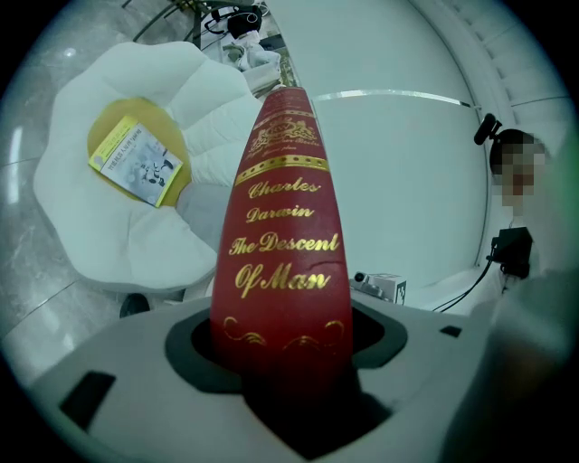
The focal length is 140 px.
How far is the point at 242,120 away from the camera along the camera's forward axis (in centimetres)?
44.4

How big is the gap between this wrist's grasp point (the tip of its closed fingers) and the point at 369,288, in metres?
0.167

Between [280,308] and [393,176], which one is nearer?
[280,308]

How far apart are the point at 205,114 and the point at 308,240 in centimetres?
67.2

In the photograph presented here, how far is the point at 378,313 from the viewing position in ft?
0.215

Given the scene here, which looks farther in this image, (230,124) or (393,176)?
(393,176)

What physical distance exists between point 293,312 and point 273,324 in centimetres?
1.1

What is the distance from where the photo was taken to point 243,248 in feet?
0.242

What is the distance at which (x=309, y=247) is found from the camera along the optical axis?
7.1cm

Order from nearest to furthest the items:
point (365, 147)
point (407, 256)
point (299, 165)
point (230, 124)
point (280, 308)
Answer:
point (280, 308), point (299, 165), point (230, 124), point (365, 147), point (407, 256)

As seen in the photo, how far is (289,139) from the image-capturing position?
0.096 metres

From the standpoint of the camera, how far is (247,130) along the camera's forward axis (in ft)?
1.505

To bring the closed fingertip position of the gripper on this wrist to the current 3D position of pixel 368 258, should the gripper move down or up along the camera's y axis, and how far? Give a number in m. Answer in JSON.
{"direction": "down", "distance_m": 0.178}

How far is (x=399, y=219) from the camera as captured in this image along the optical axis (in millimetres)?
861

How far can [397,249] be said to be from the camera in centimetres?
93.1

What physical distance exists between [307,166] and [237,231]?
6.4 centimetres

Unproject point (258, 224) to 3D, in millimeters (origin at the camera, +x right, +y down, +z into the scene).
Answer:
(-17, -3, 76)

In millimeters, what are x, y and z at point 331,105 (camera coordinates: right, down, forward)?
(283, -827, 705)

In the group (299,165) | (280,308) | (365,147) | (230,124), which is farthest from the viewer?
(365,147)

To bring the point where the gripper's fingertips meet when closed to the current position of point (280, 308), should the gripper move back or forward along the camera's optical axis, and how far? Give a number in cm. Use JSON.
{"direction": "back", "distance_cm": 4.9}

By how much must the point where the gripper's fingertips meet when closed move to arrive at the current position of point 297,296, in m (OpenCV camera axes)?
(-0.004, -0.021, -0.048)

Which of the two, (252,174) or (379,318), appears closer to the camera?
(379,318)

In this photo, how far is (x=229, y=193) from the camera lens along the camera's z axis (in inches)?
17.93

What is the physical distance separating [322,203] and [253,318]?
0.076 m

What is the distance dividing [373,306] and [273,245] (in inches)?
2.93

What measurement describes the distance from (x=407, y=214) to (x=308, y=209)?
1168mm

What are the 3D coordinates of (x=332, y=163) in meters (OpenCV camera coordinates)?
(0.286, -0.436, 0.829)
